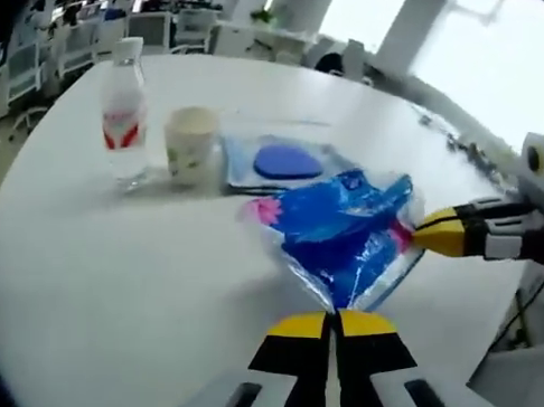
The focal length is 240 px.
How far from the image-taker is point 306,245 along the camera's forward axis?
141 mm

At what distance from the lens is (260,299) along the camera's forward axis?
21.3 centimetres

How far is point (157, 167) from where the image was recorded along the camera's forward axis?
1.009 feet

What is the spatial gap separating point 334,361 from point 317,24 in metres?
5.051

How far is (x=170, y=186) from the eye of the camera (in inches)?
11.35

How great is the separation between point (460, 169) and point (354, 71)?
4.732 feet

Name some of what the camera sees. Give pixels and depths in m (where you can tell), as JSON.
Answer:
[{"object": "blue disc", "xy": [284, 163], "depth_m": 0.355}, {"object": "white tabletop", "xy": [111, 283]}, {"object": "blue plastic bag", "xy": [338, 228], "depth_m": 0.152}]

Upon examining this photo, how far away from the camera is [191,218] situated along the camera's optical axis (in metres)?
0.262

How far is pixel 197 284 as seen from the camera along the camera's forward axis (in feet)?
0.686

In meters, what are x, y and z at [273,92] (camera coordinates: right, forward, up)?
(-0.007, 0.620, 0.312)

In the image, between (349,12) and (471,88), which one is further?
(349,12)

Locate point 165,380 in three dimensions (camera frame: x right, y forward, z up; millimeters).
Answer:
(-97, 138, -137)

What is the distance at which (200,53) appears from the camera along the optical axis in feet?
8.059

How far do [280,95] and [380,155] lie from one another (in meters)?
0.318

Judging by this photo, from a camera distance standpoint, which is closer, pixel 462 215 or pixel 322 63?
pixel 462 215

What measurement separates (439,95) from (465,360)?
2.651 meters

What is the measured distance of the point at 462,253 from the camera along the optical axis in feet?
0.455
